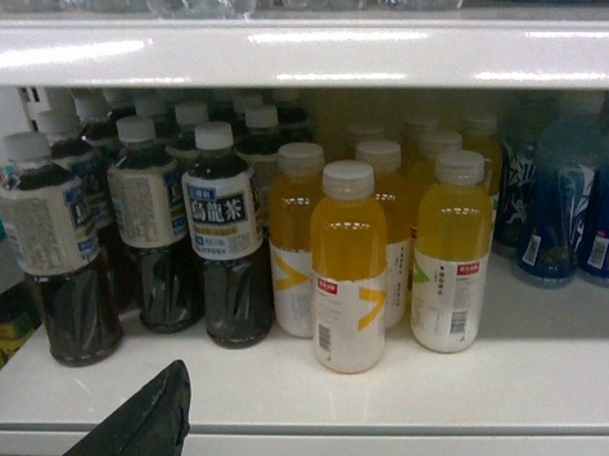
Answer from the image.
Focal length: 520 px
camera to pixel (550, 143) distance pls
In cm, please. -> 52.4
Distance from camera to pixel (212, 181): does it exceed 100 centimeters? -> no
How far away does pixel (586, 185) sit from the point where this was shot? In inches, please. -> 20.1
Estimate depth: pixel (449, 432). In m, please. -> 0.397
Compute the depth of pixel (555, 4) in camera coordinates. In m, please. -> 0.434
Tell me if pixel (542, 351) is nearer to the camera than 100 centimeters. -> yes
